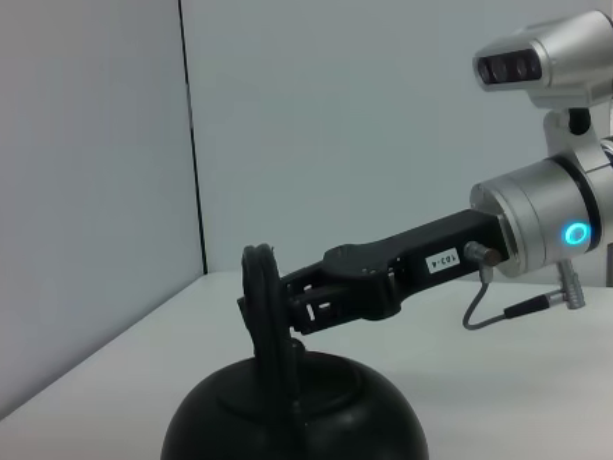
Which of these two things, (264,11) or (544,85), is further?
(264,11)

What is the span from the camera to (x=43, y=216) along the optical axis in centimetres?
65.3

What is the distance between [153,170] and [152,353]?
191mm

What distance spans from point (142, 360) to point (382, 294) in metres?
0.308

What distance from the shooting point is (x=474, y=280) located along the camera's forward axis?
2.705 feet

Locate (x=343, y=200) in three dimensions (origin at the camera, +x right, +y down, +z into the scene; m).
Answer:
(0.037, -0.030, 0.851)

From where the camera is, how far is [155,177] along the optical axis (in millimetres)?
811

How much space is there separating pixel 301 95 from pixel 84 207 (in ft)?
0.825

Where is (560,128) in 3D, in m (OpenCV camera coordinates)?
(0.136, -0.055, 0.469)

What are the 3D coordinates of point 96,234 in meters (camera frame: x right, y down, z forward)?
(-0.181, 0.004, 0.722)

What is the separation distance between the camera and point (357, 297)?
45.1 cm

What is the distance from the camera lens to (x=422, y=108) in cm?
80.3

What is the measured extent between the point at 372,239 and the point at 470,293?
0.374 ft

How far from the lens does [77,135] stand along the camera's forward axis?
690 mm

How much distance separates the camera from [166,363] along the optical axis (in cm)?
68.3

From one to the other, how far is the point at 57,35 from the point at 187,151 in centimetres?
23.4

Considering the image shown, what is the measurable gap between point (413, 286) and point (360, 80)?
392mm

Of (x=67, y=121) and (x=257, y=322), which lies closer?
(x=257, y=322)

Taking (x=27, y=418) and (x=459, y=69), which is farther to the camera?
(x=459, y=69)

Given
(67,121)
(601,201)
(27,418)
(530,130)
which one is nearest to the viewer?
(601,201)

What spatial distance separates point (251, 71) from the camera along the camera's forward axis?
2.767 feet

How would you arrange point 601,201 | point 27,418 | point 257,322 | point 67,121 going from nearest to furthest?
1. point 257,322
2. point 601,201
3. point 27,418
4. point 67,121

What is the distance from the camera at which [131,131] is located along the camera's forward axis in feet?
2.515
